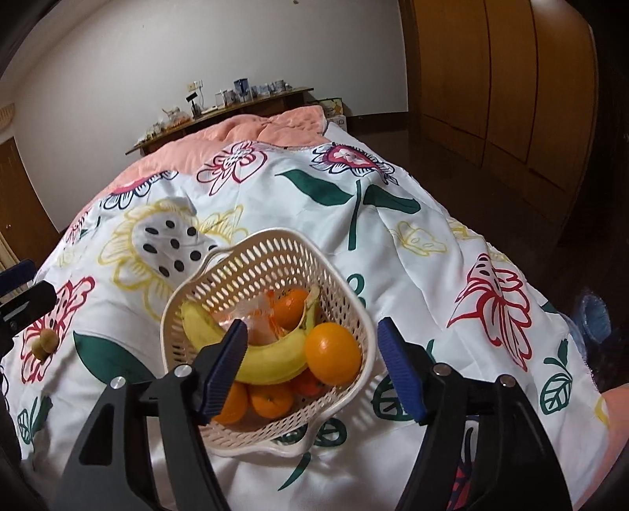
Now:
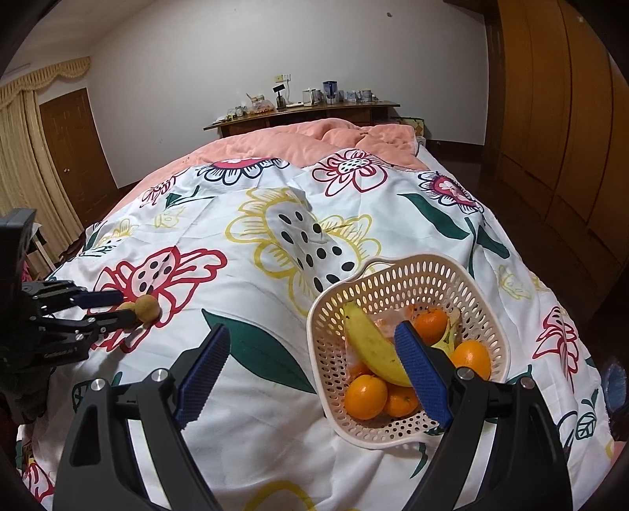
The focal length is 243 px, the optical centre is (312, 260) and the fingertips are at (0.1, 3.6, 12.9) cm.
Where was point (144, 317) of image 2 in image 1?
[47, 348]
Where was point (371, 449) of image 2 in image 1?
[222, 457]
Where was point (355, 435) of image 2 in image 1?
[211, 442]
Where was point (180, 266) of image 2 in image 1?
[71, 298]
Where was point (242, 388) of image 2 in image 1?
[92, 394]
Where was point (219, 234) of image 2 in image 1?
[94, 261]
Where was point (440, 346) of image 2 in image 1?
[295, 334]
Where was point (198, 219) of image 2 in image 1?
[85, 251]
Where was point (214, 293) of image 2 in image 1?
[82, 315]
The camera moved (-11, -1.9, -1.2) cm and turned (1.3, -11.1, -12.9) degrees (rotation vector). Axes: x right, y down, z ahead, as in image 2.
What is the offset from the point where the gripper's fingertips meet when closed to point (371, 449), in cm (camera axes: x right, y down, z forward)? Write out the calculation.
In image 1: (222, 457)
Lens distortion: too large to triangulate
Estimated depth: about 13.1 cm
Right of the camera: about 4.3 cm
Down from the camera: about 13.7 cm
From the fingertips = (right, down, depth) - fingertips = (4.3, 13.7, 13.1) - (0.1, 3.6, 12.9) = (4.2, 10.1, 0.2) cm
Between the fingers? no
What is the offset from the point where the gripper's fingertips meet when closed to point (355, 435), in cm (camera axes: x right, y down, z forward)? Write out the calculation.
In image 1: (211, 442)
Lens distortion: too large to triangulate
Estimated depth: about 14.5 cm
Right of the camera: about 3.2 cm
Down from the camera: about 13.2 cm
From the fingertips = (right, down, depth) - fingertips = (3.2, 13.2, 14.5) - (0.1, 3.6, 12.9) = (3.1, 9.6, 1.6) cm
Between the fingers? no
